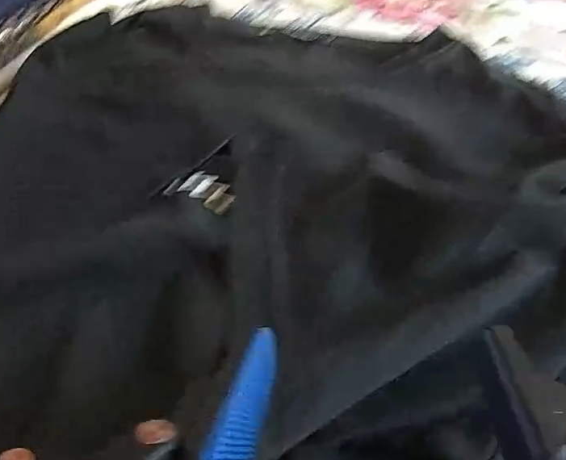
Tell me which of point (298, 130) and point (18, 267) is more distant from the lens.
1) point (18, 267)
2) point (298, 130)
2
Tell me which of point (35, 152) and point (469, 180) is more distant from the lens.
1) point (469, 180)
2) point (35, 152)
2
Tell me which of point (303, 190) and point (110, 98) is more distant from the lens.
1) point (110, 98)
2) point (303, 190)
1
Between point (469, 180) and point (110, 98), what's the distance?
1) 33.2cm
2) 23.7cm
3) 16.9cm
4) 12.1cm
2
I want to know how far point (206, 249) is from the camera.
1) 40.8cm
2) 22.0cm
2
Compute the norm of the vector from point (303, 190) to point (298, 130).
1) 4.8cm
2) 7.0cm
1
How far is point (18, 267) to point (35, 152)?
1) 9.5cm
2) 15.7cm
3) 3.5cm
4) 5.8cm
1
